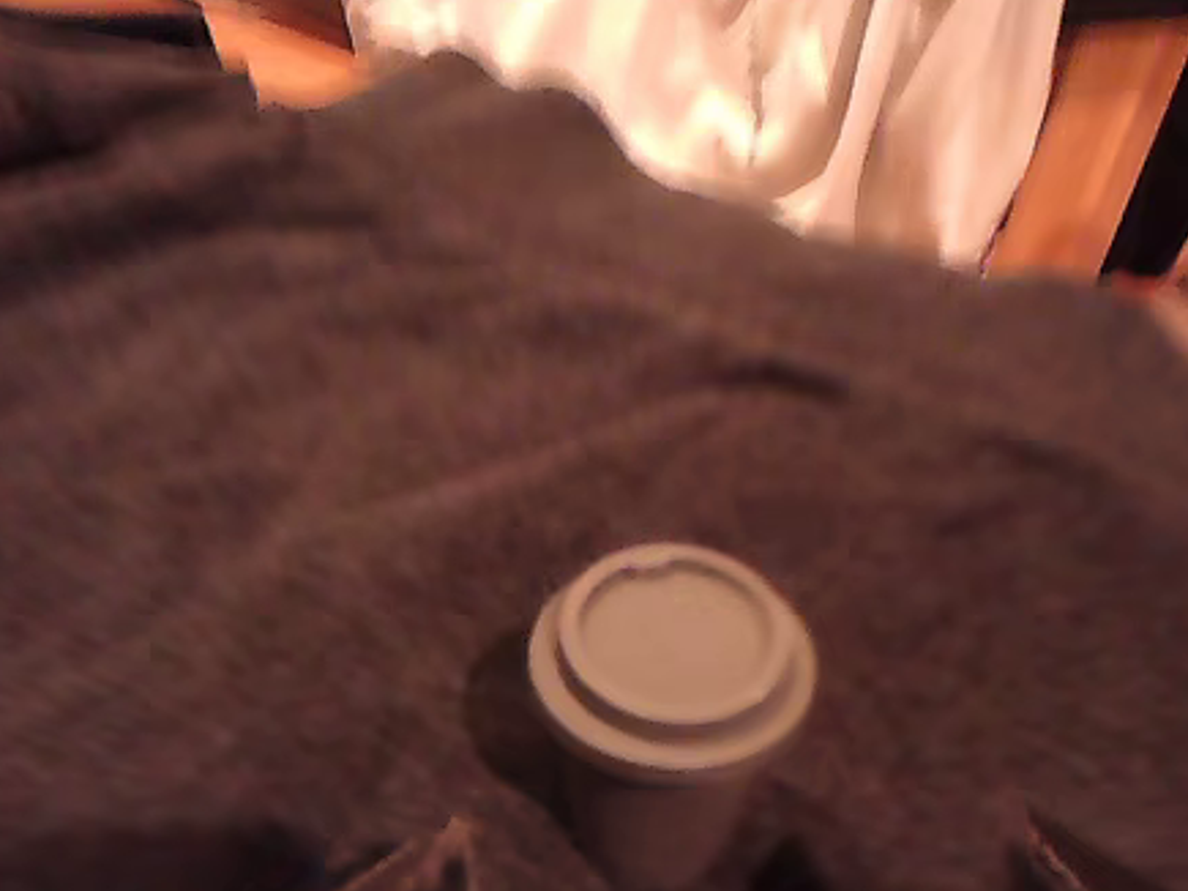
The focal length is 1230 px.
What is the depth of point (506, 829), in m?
0.173
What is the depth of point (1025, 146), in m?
0.415
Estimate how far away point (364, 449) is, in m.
0.231
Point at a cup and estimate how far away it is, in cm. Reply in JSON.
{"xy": [670, 665], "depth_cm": 15.2}
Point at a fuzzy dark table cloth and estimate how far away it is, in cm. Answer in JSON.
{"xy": [222, 427], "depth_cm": 23.5}
